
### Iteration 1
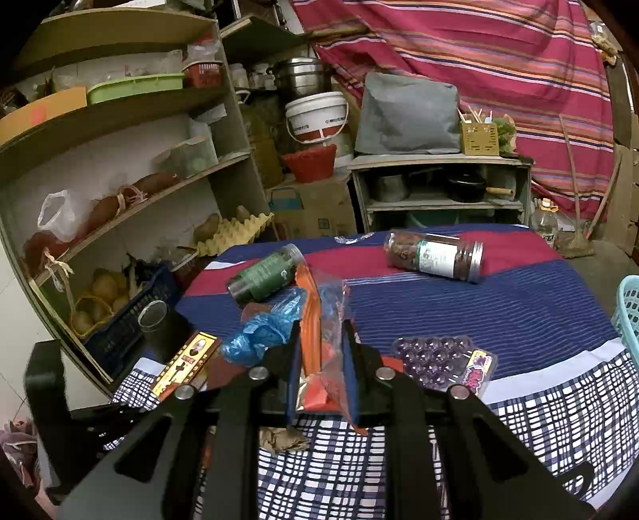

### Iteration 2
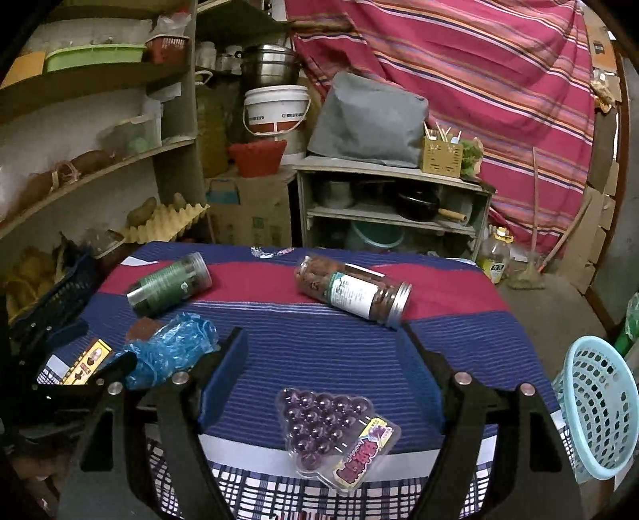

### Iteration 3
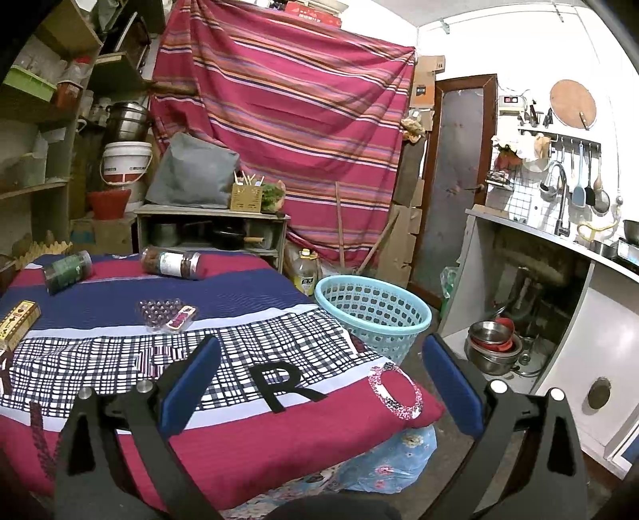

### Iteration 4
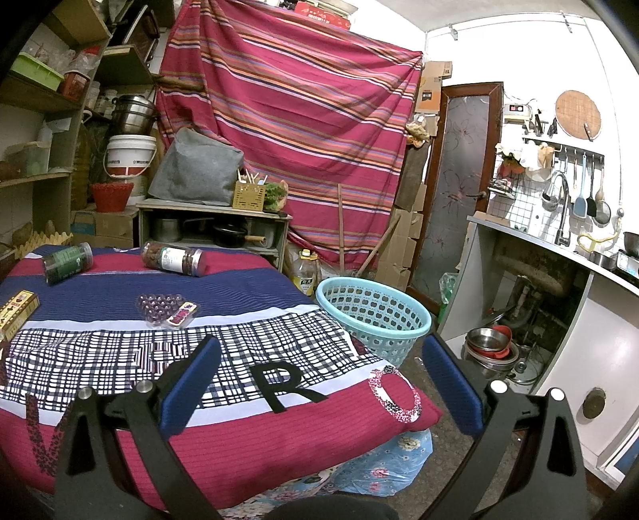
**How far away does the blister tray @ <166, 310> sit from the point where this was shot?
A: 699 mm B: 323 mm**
B

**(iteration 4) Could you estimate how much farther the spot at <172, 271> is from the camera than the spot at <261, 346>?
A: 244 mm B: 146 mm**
B

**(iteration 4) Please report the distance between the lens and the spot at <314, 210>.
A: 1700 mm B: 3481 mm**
A

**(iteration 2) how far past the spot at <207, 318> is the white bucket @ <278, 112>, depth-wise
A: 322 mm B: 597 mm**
B

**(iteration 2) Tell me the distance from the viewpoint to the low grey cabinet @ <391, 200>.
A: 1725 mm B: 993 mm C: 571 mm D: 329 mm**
B

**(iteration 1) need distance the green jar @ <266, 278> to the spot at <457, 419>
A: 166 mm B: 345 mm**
B

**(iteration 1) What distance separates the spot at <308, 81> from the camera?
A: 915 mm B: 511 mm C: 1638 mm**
A

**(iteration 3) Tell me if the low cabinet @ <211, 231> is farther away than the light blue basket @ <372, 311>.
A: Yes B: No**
A

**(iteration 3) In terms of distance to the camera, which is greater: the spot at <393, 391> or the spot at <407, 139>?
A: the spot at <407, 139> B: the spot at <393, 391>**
A

